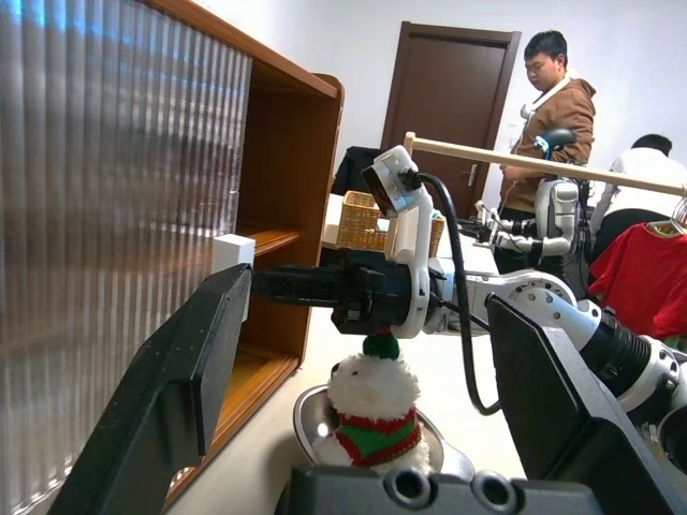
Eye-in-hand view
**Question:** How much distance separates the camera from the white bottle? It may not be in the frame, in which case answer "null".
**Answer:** null

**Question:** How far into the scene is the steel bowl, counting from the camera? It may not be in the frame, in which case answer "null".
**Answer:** 0.384 meters

